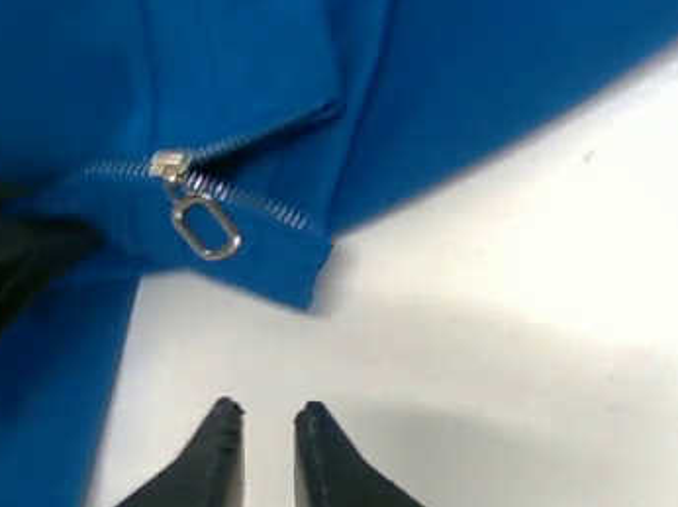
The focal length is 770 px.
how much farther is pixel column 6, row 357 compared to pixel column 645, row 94 approx. 0.064m
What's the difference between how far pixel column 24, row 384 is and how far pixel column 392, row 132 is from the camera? approx. 0.047m
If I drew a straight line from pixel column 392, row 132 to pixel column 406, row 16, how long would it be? approx. 0.039m
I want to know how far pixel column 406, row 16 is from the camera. approx. 0.262m
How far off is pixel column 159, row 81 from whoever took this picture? approx. 0.271m
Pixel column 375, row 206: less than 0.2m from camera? no
